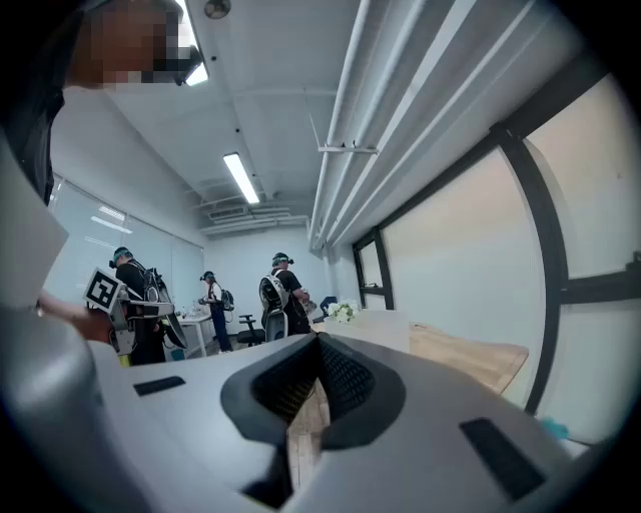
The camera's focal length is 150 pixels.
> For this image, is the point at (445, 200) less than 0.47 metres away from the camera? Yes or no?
No
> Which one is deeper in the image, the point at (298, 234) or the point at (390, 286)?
The point at (298, 234) is further.
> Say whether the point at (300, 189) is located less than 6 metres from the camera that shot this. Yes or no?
Yes
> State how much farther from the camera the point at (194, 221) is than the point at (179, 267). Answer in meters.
Approximately 0.51 metres.
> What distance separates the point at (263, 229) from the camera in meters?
3.60 metres, roughly.
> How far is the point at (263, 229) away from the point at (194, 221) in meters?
It's about 1.66 metres.
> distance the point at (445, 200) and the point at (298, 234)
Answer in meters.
approx 3.13 metres
